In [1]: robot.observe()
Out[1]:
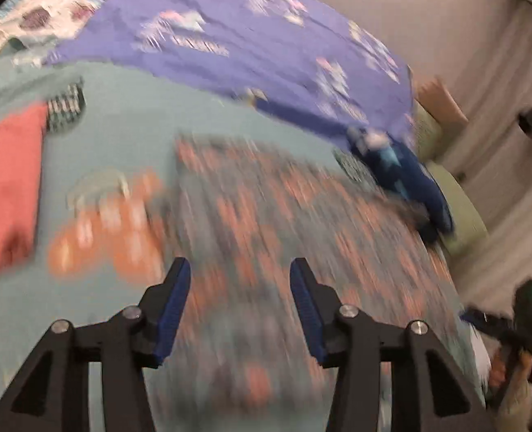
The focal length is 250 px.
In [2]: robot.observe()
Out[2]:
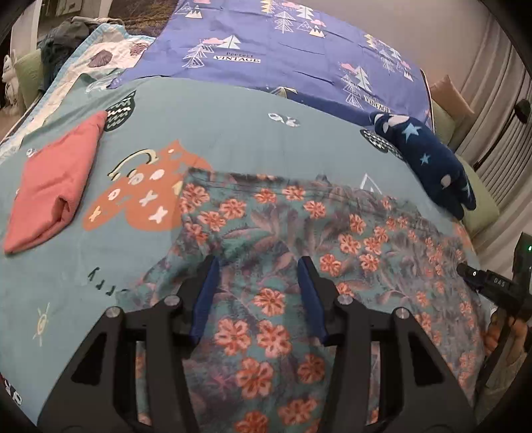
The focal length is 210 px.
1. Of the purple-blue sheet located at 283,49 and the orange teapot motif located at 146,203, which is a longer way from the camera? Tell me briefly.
The purple-blue sheet, it's more distant.
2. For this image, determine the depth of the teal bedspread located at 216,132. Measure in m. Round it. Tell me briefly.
I'd say 0.24 metres.
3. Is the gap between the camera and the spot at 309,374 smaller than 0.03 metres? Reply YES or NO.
NO.
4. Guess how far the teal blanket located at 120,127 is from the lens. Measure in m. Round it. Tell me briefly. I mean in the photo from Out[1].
Estimated at 0.29 metres.
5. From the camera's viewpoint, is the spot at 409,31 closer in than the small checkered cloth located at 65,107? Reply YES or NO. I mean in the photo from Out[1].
NO.
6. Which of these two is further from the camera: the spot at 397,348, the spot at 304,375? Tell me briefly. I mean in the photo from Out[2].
It would be the spot at 304,375.
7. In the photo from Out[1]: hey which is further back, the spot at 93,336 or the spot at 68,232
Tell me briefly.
The spot at 68,232.
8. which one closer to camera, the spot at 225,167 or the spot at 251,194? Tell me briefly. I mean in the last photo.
The spot at 251,194 is nearer.
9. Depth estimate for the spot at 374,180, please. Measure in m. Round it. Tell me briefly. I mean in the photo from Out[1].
Looks like 0.53 metres.
